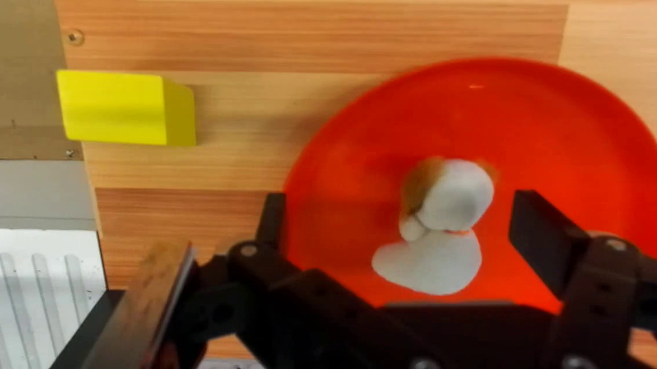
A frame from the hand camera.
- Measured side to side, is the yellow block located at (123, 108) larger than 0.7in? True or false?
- true
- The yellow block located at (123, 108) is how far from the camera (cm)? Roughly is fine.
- The camera is 18cm from the yellow block located at (123, 108).
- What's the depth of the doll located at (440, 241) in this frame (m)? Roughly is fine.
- Somewhere near 0.20m.
